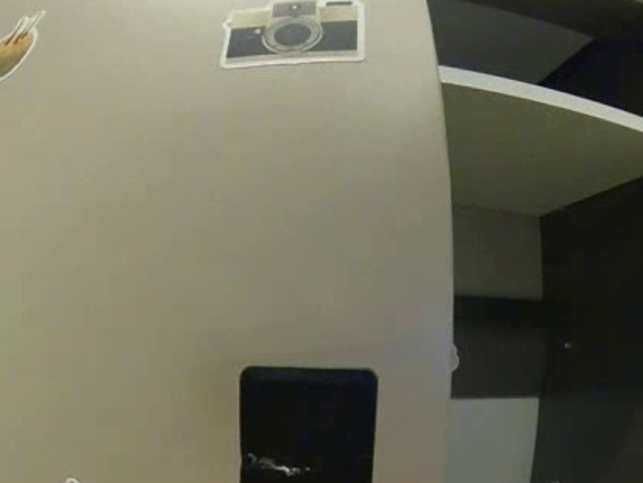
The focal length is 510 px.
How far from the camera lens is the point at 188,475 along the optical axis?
0.465 ft

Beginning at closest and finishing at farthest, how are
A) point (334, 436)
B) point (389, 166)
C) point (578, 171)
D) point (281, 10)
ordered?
point (334, 436)
point (389, 166)
point (281, 10)
point (578, 171)

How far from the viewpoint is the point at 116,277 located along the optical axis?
6.32 inches

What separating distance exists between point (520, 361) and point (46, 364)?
47.0 centimetres

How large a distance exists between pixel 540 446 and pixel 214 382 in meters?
0.457

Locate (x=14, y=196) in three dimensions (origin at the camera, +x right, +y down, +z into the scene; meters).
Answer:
(-0.121, -0.029, 0.175)

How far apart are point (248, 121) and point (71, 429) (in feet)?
0.453

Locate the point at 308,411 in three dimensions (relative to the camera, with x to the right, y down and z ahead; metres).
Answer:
(-0.003, 0.039, 0.096)

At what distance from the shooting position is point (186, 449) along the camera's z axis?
0.144 meters

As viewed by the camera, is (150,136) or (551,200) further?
(551,200)

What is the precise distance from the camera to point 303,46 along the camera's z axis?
175 millimetres

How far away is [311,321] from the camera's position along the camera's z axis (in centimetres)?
14.8

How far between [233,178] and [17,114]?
0.113 m

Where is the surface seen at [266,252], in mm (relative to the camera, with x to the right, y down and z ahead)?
(-17, 4, 156)

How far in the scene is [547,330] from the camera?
49.5cm

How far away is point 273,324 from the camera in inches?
5.88

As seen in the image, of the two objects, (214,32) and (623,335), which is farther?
(623,335)

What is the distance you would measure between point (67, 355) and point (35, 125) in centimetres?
11.1

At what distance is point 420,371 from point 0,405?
15.7 centimetres

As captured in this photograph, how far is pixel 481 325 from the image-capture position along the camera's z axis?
499mm

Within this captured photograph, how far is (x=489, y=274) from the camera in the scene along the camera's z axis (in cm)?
51.4

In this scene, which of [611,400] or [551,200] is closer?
[611,400]

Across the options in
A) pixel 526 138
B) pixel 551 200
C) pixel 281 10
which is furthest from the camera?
pixel 551 200
